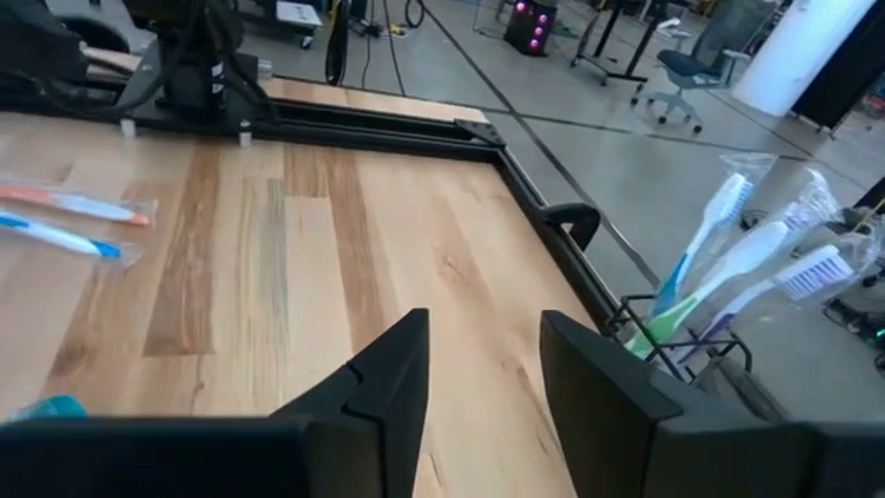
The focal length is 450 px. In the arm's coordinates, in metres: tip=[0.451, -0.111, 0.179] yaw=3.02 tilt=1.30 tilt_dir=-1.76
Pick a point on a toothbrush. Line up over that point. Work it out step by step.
Toothbrush: at (757, 246)
Going straight down, the gripper lands: below the image
Offset right in the image ~ 0.147 m
Offset up in the image ~ 0.097 m
Image right, in the arm's axes = (cos(yaw), sin(yaw)) = (cos(3.02), sin(3.02)) = (-0.993, 0.121)
Image up, in the arm's axes = (-sin(yaw), cos(yaw)) = (-0.121, -0.993)
Move = offset right * image right + offset up * image up = 0.147 * (-0.993, 0.121) + 0.097 * (-0.121, -0.993) = (-0.158, -0.079) m
Target = tip + move = (0.451, -0.111) + (-0.158, -0.079) = (0.293, -0.190) m
Length of the move = sqrt((-0.158)**2 + (-0.079)**2) = 0.177 m
Lined up already (within 0.02 m)? 0.177 >= 0.02, so no
